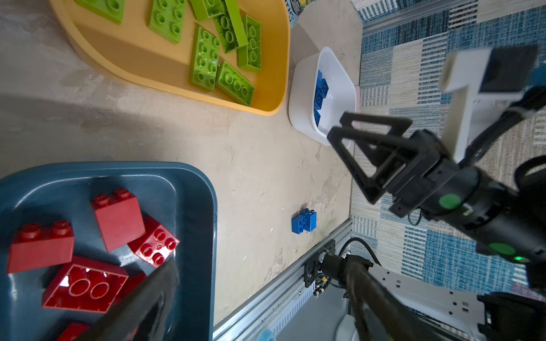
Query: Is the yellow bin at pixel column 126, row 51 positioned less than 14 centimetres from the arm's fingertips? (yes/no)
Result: no
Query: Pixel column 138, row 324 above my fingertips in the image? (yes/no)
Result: no
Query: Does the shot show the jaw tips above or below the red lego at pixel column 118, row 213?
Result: below
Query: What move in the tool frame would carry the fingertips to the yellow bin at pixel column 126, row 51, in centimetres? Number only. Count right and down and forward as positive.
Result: (-14, -10, 15)
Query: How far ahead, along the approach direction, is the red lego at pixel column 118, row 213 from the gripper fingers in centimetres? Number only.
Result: 7
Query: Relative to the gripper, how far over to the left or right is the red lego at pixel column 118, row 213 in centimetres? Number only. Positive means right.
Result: -13
